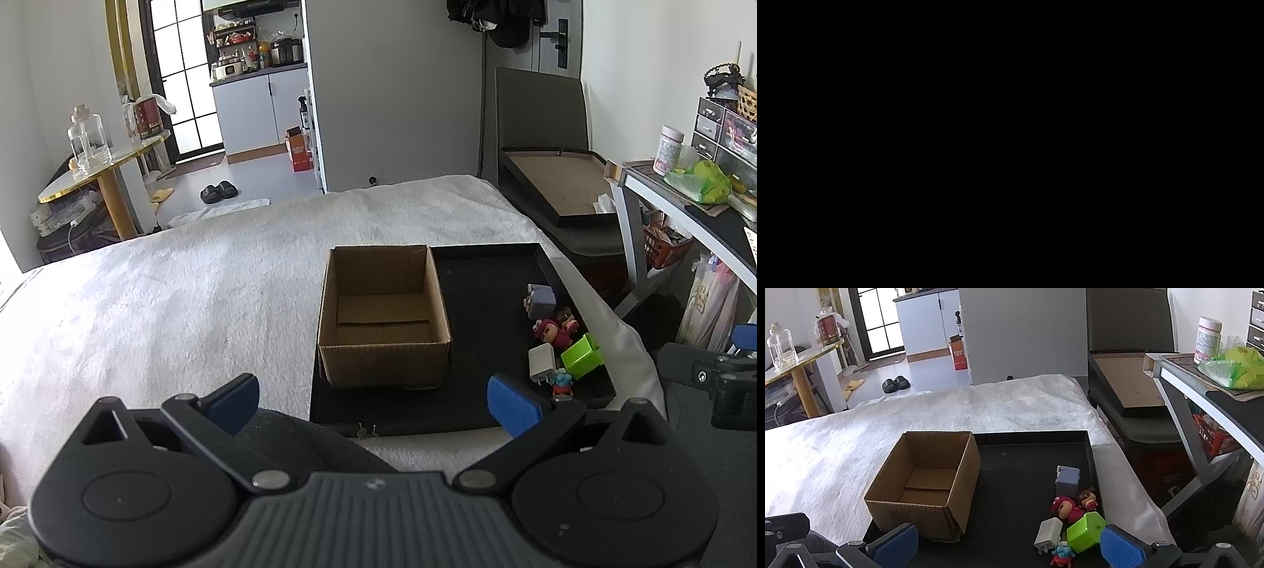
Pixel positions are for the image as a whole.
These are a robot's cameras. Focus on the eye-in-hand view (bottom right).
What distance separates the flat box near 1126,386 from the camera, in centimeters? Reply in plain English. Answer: The z-distance from the camera to the flat box near 1126,386 is 81.4 centimeters.
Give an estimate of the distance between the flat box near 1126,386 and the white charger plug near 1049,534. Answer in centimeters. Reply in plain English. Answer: In the real scene, the flat box near 1126,386 and the white charger plug near 1049,534 are separated by 60.5 centimeters, point to point.
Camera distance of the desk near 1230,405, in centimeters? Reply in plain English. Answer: Looking through the camera, the desk near 1230,405 is about 29.5 centimeters away.
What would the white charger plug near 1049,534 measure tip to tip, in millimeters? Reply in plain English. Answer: The longest visible dimension of the white charger plug near 1049,534 is 60 millimeters.
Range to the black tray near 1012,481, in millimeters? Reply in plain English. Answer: From where the picture was taken, the black tray near 1012,481 is about 552 millimeters away.
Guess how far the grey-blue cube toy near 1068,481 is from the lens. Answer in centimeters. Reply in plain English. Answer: Along the camera's viewing axis, the grey-blue cube toy near 1068,481 is 48.1 centimeters out.
